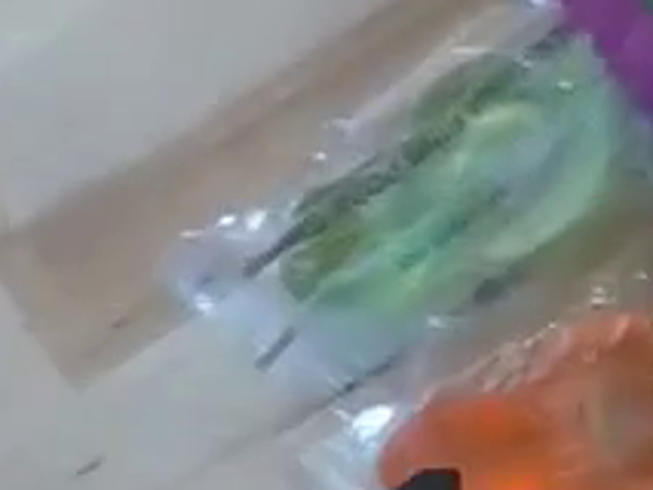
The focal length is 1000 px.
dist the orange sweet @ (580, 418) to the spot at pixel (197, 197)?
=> Approximately 6.0 cm.
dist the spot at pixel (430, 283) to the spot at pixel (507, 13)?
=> Approximately 3.5 cm.
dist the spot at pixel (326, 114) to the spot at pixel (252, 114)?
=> Approximately 1.0 cm.
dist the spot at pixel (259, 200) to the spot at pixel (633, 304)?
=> Approximately 5.2 cm.
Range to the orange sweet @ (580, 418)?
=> 11.8 cm, roughly.
